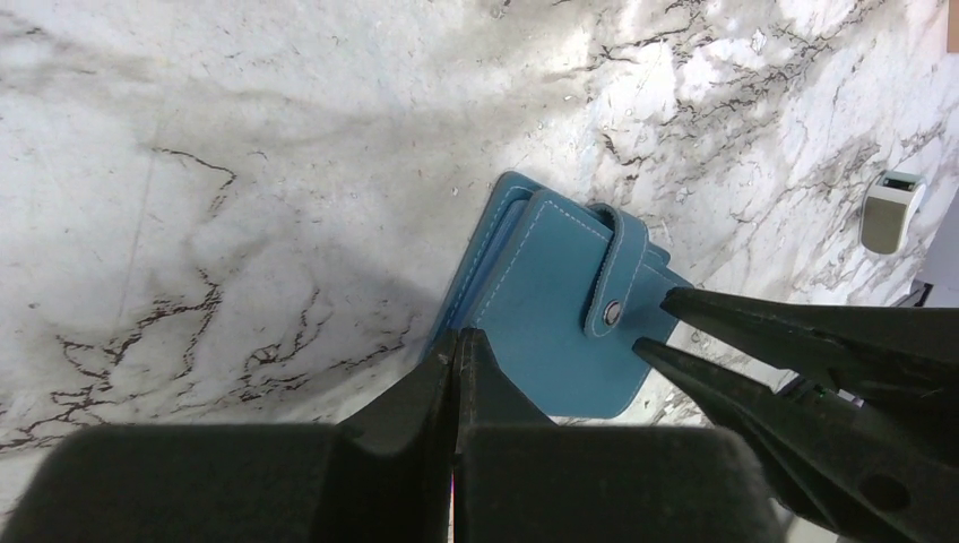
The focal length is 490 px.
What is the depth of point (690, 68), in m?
0.181
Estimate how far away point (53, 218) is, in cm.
9.0
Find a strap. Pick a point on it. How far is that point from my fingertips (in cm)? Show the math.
Where the fingertips would meet: at (460, 338), depth ≈ 14.9 cm
Strap: at (630, 234), depth ≈ 17.2 cm
Forward = object depth - fingertip depth = 17.2 - 14.9 = 2.3 cm
Right of the fingertips ≈ 5.9 cm
Down from the fingertips ≈ -3.4 cm
Total distance = sqrt(forward^2 + right^2 + down^2) = sqrt(2.3^2 + 5.9^2 + (-3.4)^2) = 7.2 cm
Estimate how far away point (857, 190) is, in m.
0.343
